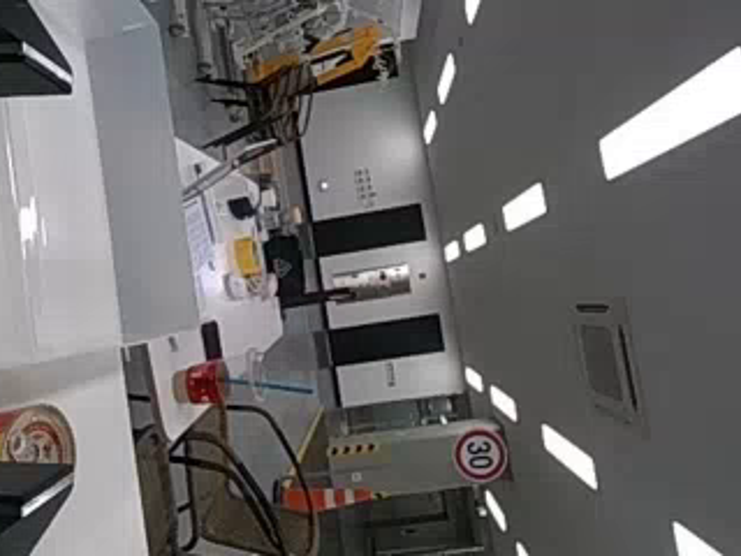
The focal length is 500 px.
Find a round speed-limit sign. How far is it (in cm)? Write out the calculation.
Pixel: (480, 448)
Edges: (481, 429), (481, 483)
Apparent size = 483 - 429 = 54 px
True size ≈ 43.5 cm
Depth = focal length · true size / apparent size = 500 · 43.5 / 54 = 402.8 cm
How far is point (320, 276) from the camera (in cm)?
781.3
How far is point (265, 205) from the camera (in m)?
1.819
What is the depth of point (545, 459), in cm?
528.3
